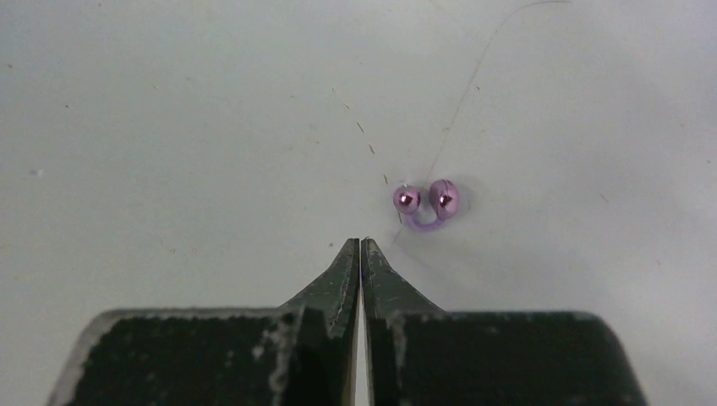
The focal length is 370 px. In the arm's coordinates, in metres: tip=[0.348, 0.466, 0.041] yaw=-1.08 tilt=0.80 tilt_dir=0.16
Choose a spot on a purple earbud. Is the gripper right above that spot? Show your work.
Purple earbud: pixel (444, 196)
Spot straight below the gripper: (347, 236)
Error right in the image ≈ 0.047 m
Error up in the image ≈ 0.018 m
Image right, in the arm's axes = (cos(yaw), sin(yaw)) = (cos(-1.08), sin(-1.08)) = (0.471, -0.882)
Image up, in the arm's axes = (-sin(yaw), cos(yaw)) = (0.882, 0.471)
Move = error right * image right + error up * image up = 0.047 * (0.471, -0.882) + 0.018 * (0.882, 0.471) = (0.038, -0.033) m
New position = tip + move = (0.348, 0.466) + (0.038, -0.033) = (0.386, 0.433) m
Length of the move = sqrt(0.038^2 + (-0.033)^2) = 0.050 m
Lined up (within 0.02 m)? 0.050 >= 0.02, so no
